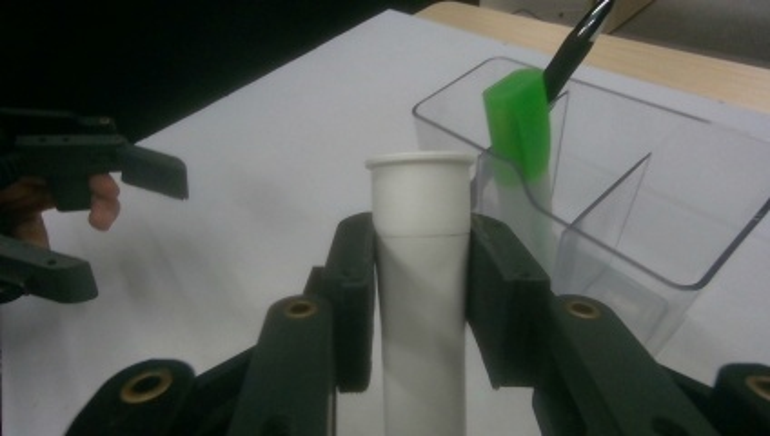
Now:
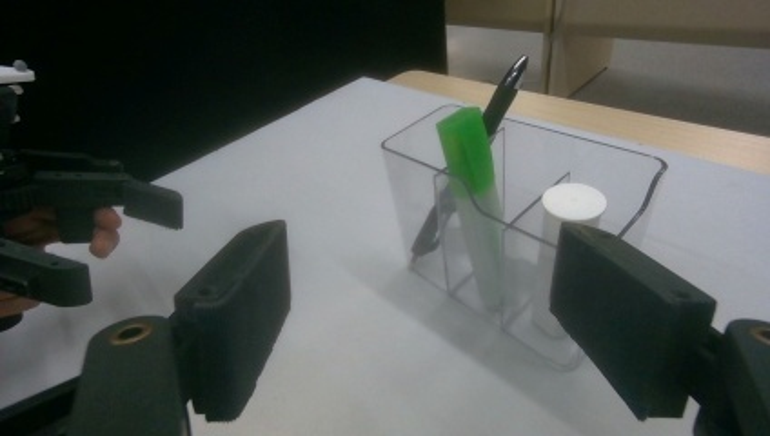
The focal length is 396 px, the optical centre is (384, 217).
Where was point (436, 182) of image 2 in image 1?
[479, 162]
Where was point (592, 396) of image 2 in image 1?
hidden
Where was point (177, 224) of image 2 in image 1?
[182, 194]
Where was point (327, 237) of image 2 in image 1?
[347, 204]
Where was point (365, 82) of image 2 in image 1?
[392, 16]
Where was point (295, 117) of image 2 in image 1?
[312, 58]
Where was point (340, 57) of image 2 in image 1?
out of view
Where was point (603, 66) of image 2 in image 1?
out of view
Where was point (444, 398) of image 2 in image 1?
[473, 405]
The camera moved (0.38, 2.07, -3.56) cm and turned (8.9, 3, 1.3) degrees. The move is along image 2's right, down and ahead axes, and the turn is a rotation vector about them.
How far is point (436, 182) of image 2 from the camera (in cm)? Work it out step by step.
Match in image 1: (479, 162)
Lens distortion: small
Without the rotation = (479, 162) rotated by (-8.9, -3, -1.3) degrees = (456, 222)
Shift in y = 222 − 182 = 40 px
Pixels from centre = 222 − 217 = 5 px
Depth = (focal length × move down − pixels from centre × move ahead) / shift = (396 × 2.07 − 5 × (-3.56)) / 40 = (819.72 − (-17.8)) / 40 = 837.52 / 40 = 20.9 cm
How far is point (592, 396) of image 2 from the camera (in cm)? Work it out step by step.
Match in image 1: hidden, so can't triangulate
Depth by eye ≈ 19.8 cm
